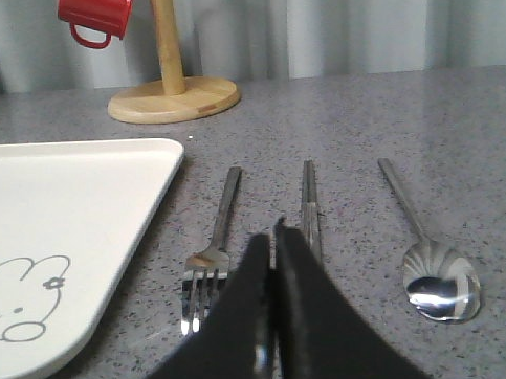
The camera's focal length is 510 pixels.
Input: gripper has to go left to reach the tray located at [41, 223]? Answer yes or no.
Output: Yes
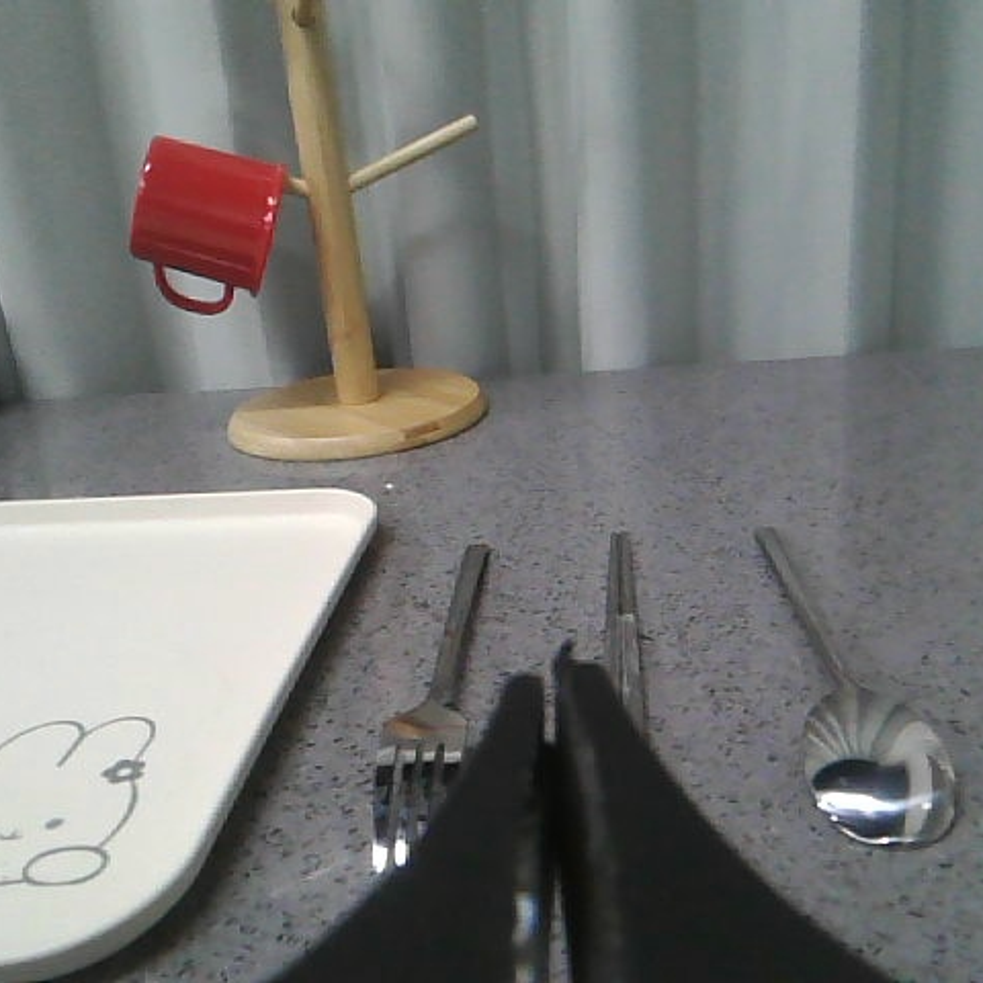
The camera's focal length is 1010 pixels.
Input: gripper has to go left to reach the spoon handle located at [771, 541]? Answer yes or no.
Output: No
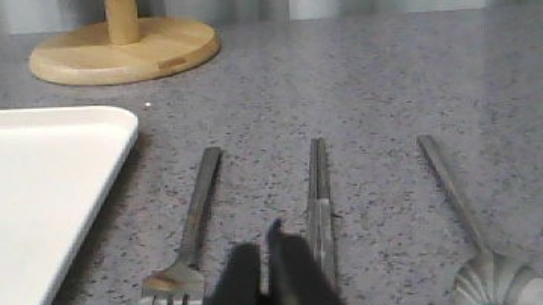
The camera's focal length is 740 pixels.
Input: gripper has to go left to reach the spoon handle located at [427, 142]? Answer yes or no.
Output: No
